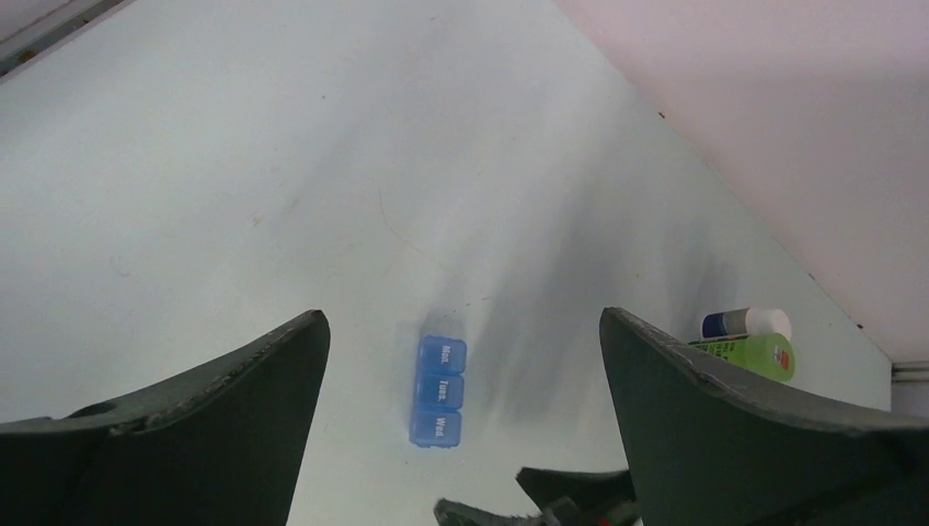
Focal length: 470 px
the small blue pill organiser at (443, 351) along-axis distance ahead of gripper: 111 mm
the small blue pill organiser at (443, 351) left/right from fingers: Left: 18 mm
